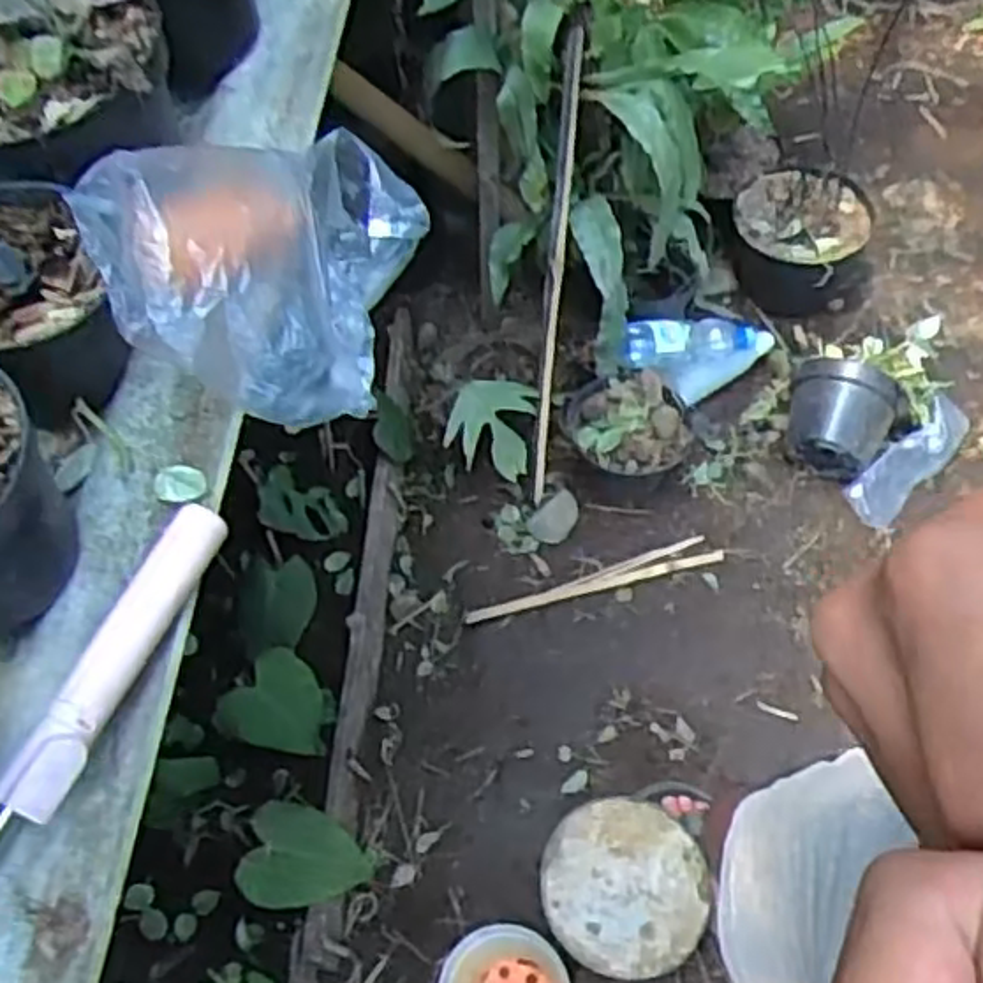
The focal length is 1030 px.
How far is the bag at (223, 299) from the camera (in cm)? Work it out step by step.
Edges: (72, 217), (429, 217)
Physical span ~ 20.5 cm
Span in pixels = 429 - 72 = 357 px
Distance = focal length * physical span / span in pixels = 1030 * 20.5 / 357 = 59.1 cm
